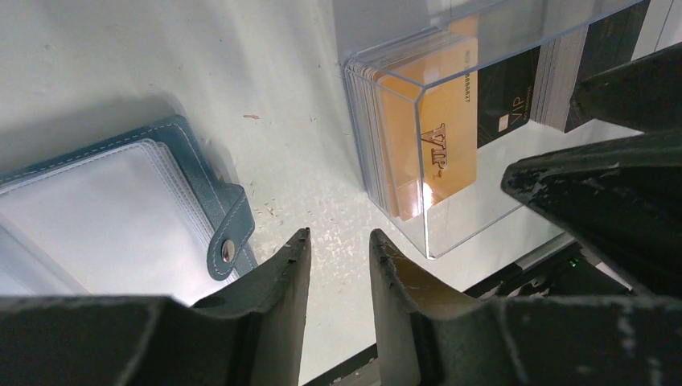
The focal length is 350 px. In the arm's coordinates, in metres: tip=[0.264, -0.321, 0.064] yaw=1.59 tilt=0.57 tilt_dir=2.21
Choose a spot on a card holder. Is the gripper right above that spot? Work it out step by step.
Card holder: at (207, 203)
Going straight down, the gripper lands at: (294, 182)
Offset right in the image ~ -0.047 m
Offset up in the image ~ 0.007 m (measured parallel to the ground, though from here the point appears below the landing spot)
Image right, in the arm's axes = (cos(yaw), sin(yaw)) = (cos(1.59), sin(1.59)) = (-0.019, 1.000)
Image up, in the arm's axes = (-sin(yaw), cos(yaw)) = (-1.000, -0.019)
Move = offset right * image right + offset up * image up = -0.047 * (-0.019, 1.000) + 0.007 * (-1.000, -0.019) = (-0.006, -0.047) m
New position = tip + move = (0.264, -0.321) + (-0.006, -0.047) = (0.258, -0.368) m
Distance to move = sqrt((-0.006)**2 + (-0.047)**2) = 0.047 m
Lined up (within 0.02 m)? 0.047 >= 0.02, so no
